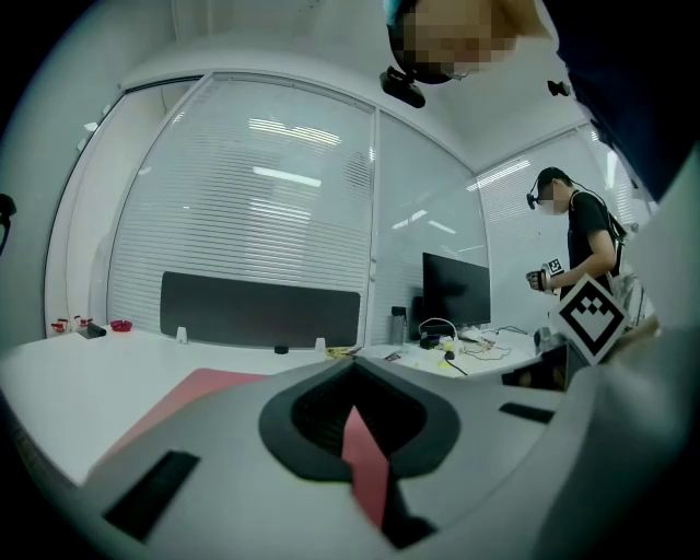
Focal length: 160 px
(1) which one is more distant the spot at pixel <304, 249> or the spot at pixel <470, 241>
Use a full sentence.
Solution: Between the spot at pixel <304, 249> and the spot at pixel <470, 241>, the more distant from the lens is the spot at pixel <470, 241>.
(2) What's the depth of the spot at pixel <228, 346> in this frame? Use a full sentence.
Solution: The camera sees the spot at pixel <228, 346> at a depth of 49.7 centimeters.
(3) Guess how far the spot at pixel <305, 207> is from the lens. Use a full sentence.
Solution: In this image, the depth of the spot at pixel <305, 207> is roughly 68.8 centimeters.
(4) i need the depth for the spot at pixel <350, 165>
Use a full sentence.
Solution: In camera coordinates, the spot at pixel <350, 165> has a depth of 80.2 centimeters.
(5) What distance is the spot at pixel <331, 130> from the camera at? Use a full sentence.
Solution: The distance between the lens and the spot at pixel <331, 130> is 77.5 centimeters.
